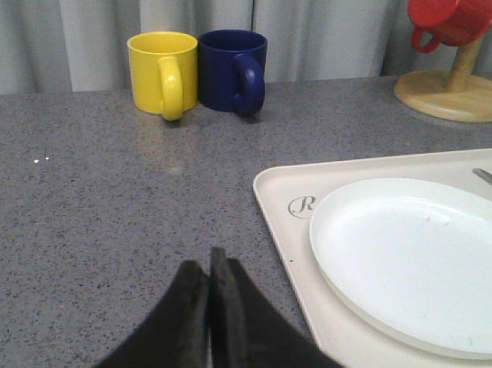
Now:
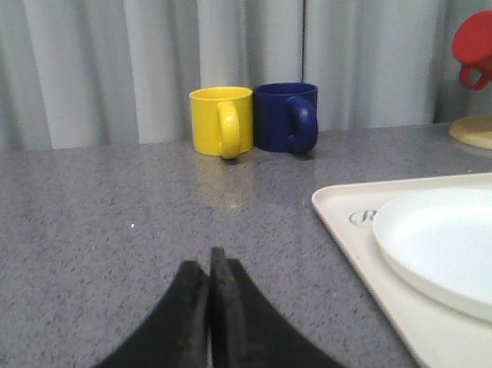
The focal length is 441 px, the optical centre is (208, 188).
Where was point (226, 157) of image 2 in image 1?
[167, 119]
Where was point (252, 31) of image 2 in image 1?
out of view
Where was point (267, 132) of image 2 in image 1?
[212, 90]
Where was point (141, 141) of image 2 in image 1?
[74, 89]
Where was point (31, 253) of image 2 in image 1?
out of view
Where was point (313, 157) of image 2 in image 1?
[258, 119]
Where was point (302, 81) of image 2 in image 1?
[251, 27]
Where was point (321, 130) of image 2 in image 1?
[268, 82]
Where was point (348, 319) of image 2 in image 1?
hidden
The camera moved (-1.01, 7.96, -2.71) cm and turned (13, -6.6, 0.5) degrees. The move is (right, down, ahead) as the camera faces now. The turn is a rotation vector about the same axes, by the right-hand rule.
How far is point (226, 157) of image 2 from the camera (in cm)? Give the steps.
Same point in image 1: (167, 119)
Lens distortion: small
With the camera's turn undone = (167, 119) rotated by (-13, 6.6, -0.5) degrees = (218, 220)
Disparity in y = 220 − 157 = 63 px
Pixels from centre = 220 − 188 = 32 px
Depth = (focal length × move down − pixels from centre × move ahead) / disparity = (441 × 7.96 − 32 × (-2.71)) / 63 = (3510.36 − (-86.72)) / 63 = 3597.08 / 63 = 57.1 cm
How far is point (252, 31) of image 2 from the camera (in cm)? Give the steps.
Same point in image 1: out of view, so can't triangulate
Depth by eye ≈ 64.5 cm
